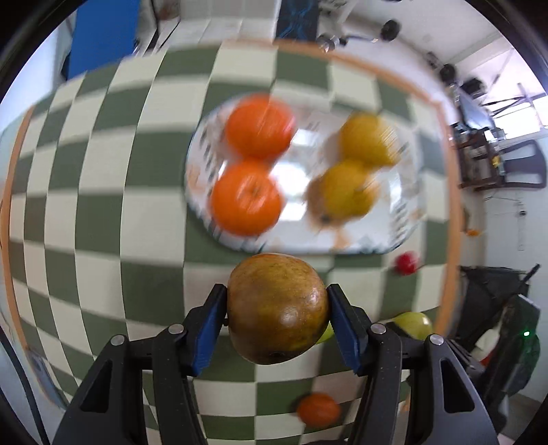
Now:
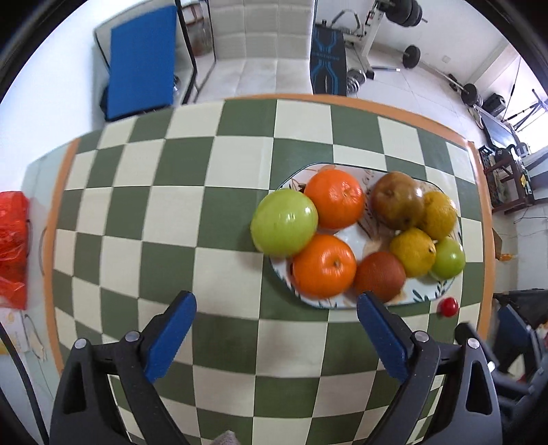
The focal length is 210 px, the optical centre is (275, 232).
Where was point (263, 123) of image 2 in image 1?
[202, 68]
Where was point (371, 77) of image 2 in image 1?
[343, 44]
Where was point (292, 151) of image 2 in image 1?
[227, 94]
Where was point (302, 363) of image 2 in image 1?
hidden
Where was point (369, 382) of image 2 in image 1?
[314, 344]
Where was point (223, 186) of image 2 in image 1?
[154, 128]
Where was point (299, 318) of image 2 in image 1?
[226, 265]
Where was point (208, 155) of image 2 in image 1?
[143, 101]
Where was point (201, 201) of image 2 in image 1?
[132, 145]
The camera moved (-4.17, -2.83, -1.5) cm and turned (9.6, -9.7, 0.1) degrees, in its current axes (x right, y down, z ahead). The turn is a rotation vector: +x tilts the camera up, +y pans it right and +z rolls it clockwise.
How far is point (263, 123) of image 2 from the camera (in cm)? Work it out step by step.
Match in image 1: (202, 68)
Lens distortion: too large to triangulate
Depth by eye: about 25.9 cm
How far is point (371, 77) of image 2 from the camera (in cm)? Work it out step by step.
Match in image 1: (343, 44)
Lens distortion: too large to triangulate
Depth by eye: about 116.2 cm
